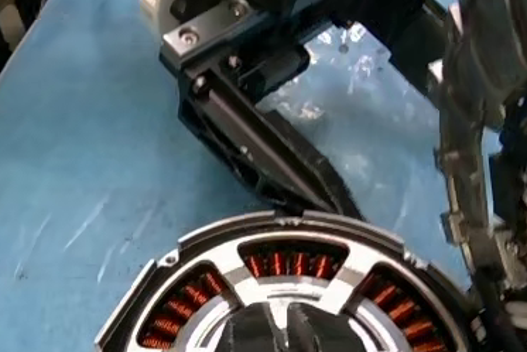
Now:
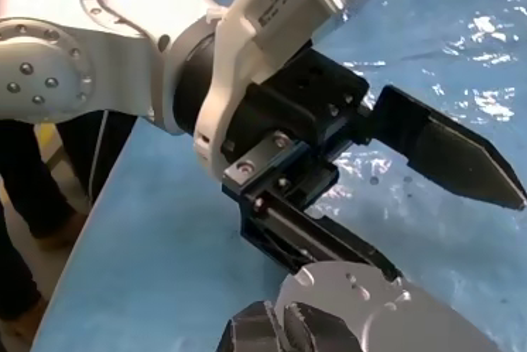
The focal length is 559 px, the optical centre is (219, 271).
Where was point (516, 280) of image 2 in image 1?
hidden
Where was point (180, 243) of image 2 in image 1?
[114, 95]
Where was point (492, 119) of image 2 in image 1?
hidden
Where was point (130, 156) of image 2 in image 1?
out of view
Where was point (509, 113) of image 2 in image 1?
out of view
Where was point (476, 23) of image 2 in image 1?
out of view
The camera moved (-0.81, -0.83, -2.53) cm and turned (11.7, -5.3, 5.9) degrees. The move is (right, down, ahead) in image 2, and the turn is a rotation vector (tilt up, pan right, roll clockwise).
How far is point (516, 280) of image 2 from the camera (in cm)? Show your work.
In image 1: hidden, so can't triangulate
Estimated depth ≈ 21.5 cm
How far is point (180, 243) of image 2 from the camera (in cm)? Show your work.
In image 1: (114, 95)
Lens distortion: small
Corrected for the turn = (114, 95) rotated by (-11.7, 5.3, -5.9) degrees = (159, 224)
Disparity in x = 159 - 180 = -21 px
Pixels from centre = 159 - 219 = -60 px
Depth = (focal length * move right - pixels from centre * move ahead) / disparity = (559 * (-0.81) - (-60) * (-2.53)) / (-21) = (-452.79 - 151.8) / (-21) = -604.59 / (-21) = 28.8 cm
